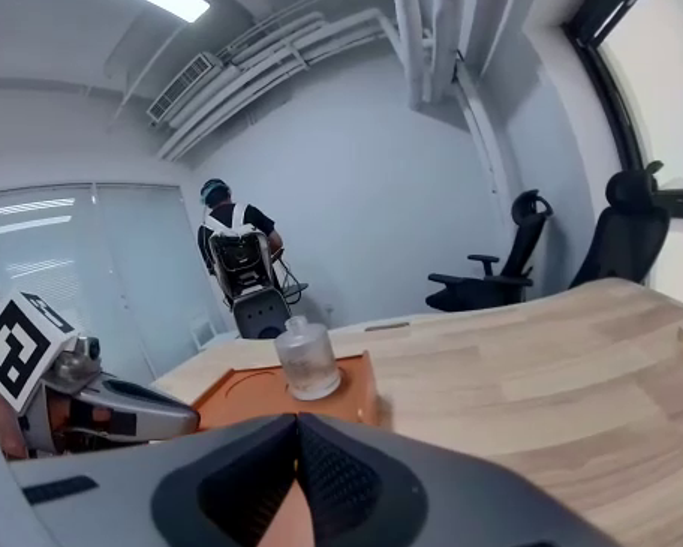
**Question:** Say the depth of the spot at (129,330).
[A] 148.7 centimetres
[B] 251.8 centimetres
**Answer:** A

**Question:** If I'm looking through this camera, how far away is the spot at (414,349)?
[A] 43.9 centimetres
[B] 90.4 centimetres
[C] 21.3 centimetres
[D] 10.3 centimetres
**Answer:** A

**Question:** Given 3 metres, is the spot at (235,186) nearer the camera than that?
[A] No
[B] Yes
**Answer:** B

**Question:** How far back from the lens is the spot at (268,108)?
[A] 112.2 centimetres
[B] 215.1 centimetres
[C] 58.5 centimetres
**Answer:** B

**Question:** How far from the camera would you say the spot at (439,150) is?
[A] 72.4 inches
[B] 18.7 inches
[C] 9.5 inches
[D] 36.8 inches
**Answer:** A

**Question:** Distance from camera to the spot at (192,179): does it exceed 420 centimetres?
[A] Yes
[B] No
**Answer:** B

